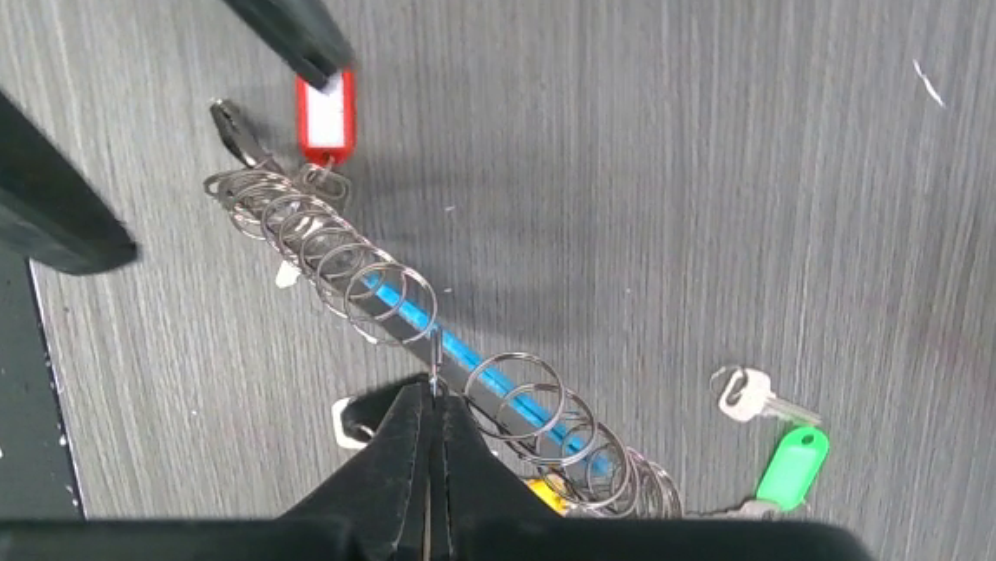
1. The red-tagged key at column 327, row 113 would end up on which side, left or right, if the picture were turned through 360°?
Left.
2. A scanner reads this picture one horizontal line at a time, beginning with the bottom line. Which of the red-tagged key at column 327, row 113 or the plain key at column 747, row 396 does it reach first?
The plain key.
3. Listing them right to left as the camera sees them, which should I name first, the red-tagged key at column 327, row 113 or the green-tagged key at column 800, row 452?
The green-tagged key.
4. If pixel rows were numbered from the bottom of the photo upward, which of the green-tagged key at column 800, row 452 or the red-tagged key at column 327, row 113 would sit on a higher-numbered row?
The red-tagged key.
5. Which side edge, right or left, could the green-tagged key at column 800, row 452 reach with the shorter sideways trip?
Right.
